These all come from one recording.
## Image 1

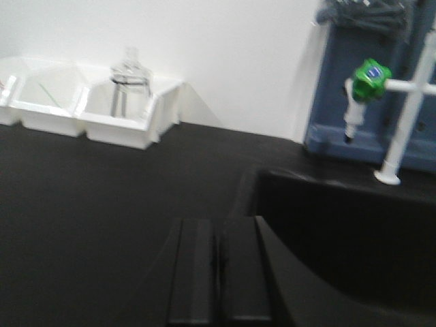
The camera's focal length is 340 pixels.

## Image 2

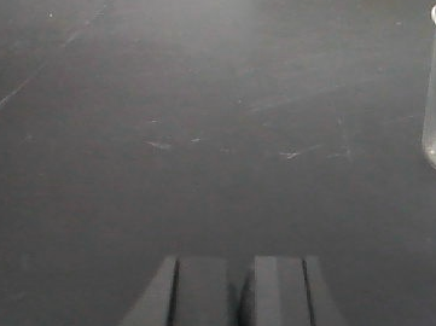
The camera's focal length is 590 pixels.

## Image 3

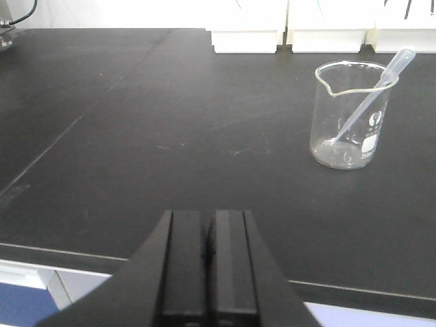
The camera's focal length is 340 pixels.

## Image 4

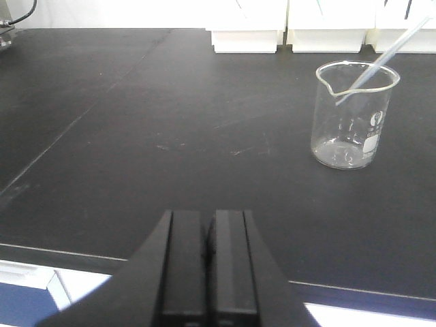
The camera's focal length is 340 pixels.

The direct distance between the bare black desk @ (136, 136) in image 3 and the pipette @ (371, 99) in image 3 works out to 11.1 inches.
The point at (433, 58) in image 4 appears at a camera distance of 23.4 inches.
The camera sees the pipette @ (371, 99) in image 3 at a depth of 11.9 inches.
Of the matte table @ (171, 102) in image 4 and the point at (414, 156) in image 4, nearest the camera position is the point at (414, 156) in image 4.
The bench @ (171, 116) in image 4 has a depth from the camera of 19.1 inches.
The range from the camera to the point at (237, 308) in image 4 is 2.7 inches.
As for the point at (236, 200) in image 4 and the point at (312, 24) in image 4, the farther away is the point at (312, 24) in image 4.
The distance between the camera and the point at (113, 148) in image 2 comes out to 16.7 inches.
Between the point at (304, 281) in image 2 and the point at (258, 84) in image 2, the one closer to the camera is the point at (304, 281) in image 2.
